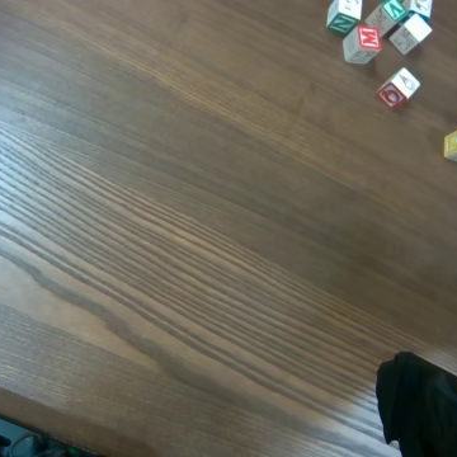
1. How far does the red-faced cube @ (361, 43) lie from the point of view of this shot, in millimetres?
About 482 millimetres.
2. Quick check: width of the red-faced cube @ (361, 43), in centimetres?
About 4.3 centimetres.
